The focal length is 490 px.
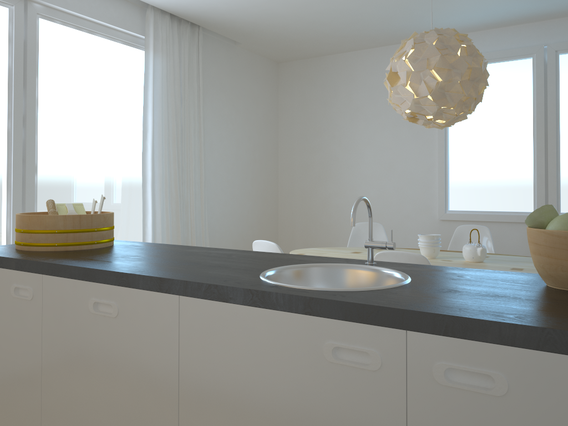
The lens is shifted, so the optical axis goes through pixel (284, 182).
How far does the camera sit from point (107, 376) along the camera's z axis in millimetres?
1414

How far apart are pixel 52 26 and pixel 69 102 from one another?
1.78 feet

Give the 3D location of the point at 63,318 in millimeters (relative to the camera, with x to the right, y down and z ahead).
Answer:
(-686, 425, 1527)

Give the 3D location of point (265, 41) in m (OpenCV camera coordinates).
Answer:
(-0.19, -1.43, 5.00)

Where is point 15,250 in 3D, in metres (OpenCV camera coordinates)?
(-1.04, 0.26, 1.89)

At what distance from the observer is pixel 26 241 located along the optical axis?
1884 millimetres

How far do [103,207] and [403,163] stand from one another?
9.61 feet

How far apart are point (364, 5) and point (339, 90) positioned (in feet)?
4.81

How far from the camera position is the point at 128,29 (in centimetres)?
395

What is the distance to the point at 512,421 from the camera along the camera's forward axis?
0.86 metres

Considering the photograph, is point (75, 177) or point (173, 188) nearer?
point (75, 177)

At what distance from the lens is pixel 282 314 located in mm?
1106

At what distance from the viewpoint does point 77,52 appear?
366 cm

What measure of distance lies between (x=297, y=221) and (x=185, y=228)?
1680mm

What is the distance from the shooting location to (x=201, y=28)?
4.58m

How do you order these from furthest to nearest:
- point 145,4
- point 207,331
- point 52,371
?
point 145,4, point 52,371, point 207,331

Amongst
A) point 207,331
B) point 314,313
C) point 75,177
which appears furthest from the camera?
point 75,177

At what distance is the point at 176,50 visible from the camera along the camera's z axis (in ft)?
14.1

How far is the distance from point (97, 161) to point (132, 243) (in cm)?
186

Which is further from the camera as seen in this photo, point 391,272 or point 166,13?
point 166,13

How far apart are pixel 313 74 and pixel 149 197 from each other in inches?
100

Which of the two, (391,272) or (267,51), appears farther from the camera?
(267,51)

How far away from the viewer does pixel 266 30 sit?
15.3ft
